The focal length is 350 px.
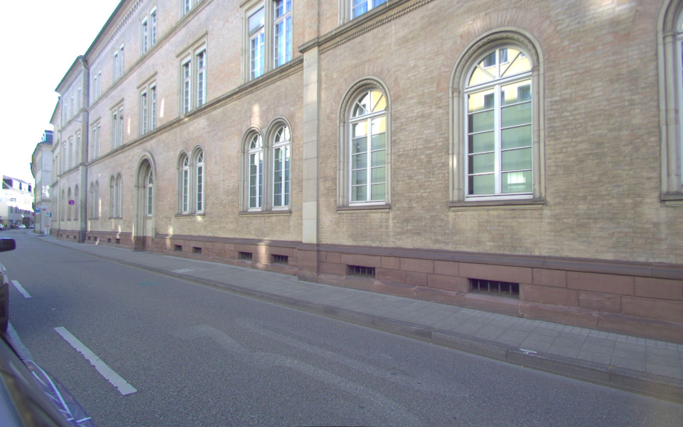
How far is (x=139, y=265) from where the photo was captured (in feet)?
43.2

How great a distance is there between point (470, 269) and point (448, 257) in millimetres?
453

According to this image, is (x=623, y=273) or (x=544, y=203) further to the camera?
(x=544, y=203)

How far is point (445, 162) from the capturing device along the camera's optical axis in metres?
6.55

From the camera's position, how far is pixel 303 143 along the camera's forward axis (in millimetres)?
9825

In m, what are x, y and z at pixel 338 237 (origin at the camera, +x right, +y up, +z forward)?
(0.05, -0.58, 8.39)

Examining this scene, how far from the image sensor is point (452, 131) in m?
6.42

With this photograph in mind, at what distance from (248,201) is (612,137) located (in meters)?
9.88

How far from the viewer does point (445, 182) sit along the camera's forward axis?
21.4ft

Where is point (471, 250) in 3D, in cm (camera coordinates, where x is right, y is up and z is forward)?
(236, -65, 619)

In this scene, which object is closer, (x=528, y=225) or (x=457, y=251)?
(x=528, y=225)

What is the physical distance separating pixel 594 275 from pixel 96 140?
100 feet

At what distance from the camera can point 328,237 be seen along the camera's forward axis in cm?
860

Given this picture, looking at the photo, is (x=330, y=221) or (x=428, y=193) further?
(x=330, y=221)

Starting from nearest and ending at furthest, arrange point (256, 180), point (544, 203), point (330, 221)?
1. point (544, 203)
2. point (330, 221)
3. point (256, 180)

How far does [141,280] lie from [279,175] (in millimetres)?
5007

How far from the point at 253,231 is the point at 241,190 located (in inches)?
61.2

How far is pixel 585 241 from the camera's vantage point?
5044 millimetres

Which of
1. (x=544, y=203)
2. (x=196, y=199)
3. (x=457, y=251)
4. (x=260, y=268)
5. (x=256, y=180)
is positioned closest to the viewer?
(x=544, y=203)

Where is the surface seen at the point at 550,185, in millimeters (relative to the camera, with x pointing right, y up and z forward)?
(3214, 391, 5329)

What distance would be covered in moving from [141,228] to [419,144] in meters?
17.7

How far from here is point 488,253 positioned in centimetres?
595

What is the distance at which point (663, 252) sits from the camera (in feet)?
14.7
